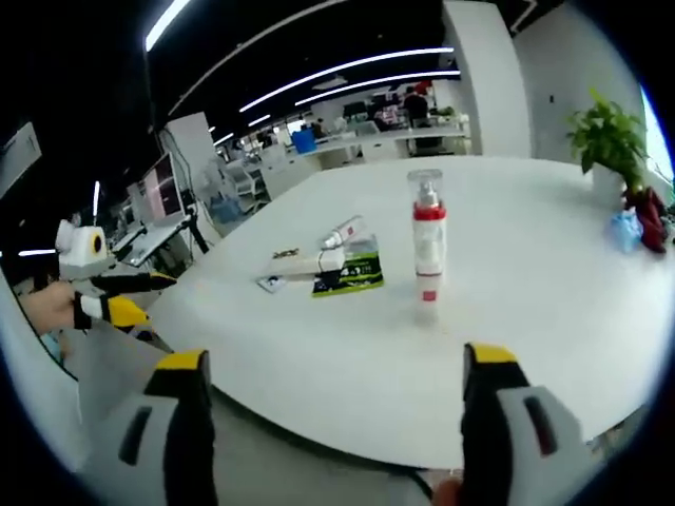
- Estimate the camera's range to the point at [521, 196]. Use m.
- 0.435 m
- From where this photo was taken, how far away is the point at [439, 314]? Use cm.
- 25.2 cm
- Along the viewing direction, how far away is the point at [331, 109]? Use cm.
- 503.6 cm
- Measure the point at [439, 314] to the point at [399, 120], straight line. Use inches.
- 201.7 in
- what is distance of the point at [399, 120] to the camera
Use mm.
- 4178 mm
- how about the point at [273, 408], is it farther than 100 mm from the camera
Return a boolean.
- true
